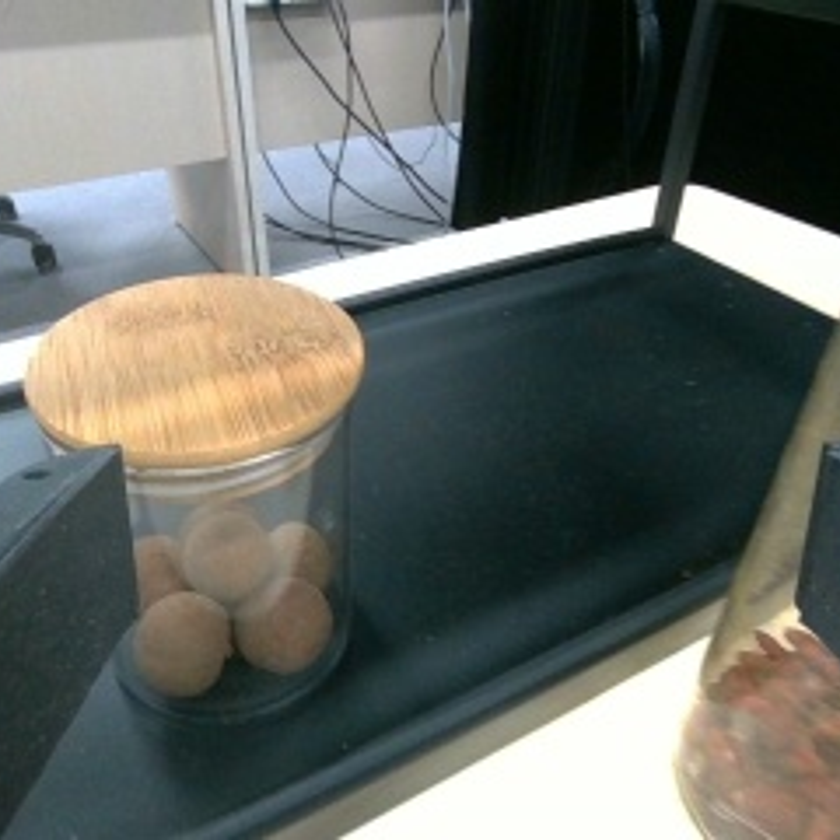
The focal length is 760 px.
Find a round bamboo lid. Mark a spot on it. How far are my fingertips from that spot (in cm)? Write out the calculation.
Where the fingertips would meet: pixel (469, 470), depth ≈ 11.4 cm
Round bamboo lid: pixel (201, 365), depth ≈ 15.0 cm
Forward = object depth − fingertip depth = 15.0 − 11.4 = 3.6 cm
Right of the fingertips ≈ -5.0 cm
Down from the fingertips ≈ -1.8 cm
Total distance = √(forward² + right² + down²) = √(3.6² + (-5.0)² + (-1.8)²) = 6.4 cm
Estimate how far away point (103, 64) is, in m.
1.317
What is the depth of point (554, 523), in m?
0.243
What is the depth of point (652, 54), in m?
1.215
